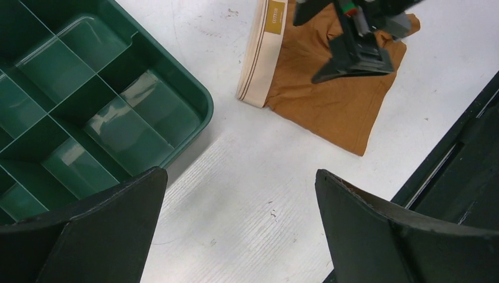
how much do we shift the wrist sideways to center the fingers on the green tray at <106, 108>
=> 0.173 m to the left.
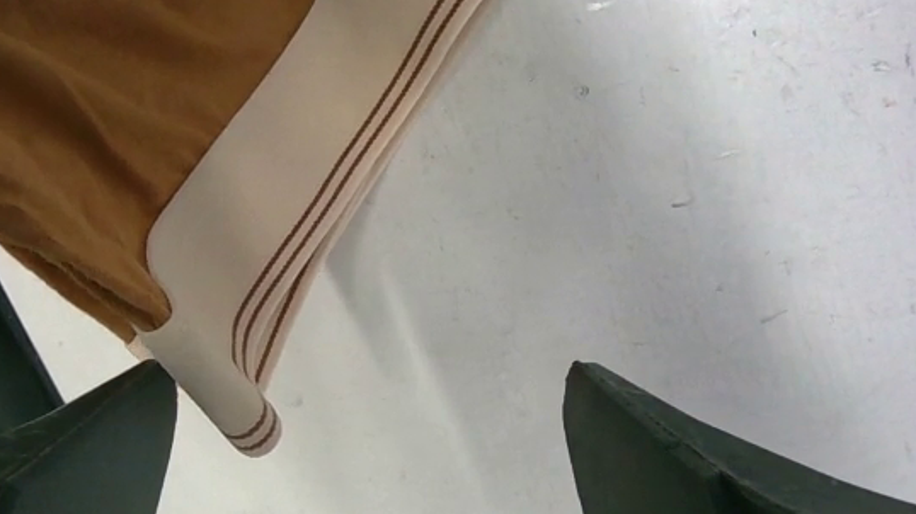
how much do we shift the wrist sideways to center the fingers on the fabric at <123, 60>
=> 0.054 m to the left.
